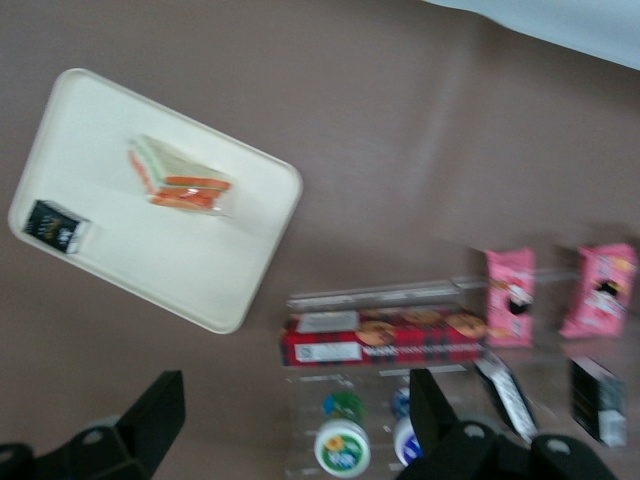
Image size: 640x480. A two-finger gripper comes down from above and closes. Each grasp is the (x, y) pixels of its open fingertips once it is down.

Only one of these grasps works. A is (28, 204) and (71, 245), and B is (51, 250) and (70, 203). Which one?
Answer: B

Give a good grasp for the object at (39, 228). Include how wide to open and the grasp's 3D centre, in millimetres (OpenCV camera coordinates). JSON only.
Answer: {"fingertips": [[49, 251], [71, 203]], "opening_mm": 81, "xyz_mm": [-391, -19, 566]}

